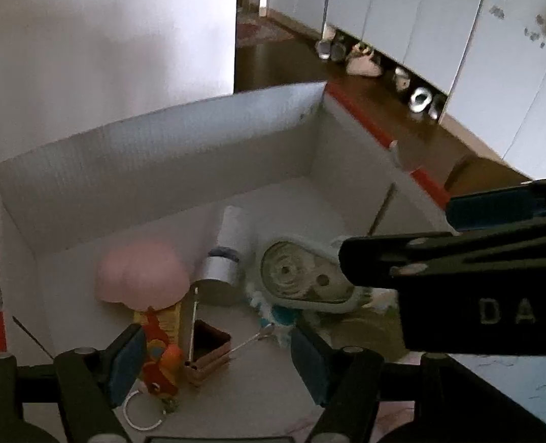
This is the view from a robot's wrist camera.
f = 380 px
Question: Give me the depth of the silver cap seen at (222, 263).
Answer: Approximately 26.3 centimetres.

Question: I'd like the distance from the camera to the pink binder clip seen at (205, 351).
Answer: Approximately 21.8 centimetres.

Question: What's the distance from my viewpoint to the white cardboard box seen at (147, 156)?
Answer: Approximately 27.2 centimetres.

Question: Please determine whether the pale green correction-tape dispenser seen at (300, 275) is closer to the camera than the orange toy keychain seen at (162, 357). True or false?
Answer: False.

Question: Checking: how far is the spot at pixel (483, 80) from my camera right now?
Answer: Approximately 160.5 centimetres.

Question: What's the depth of the spot at pixel (32, 51) in this frame?
Answer: Approximately 75.2 centimetres.

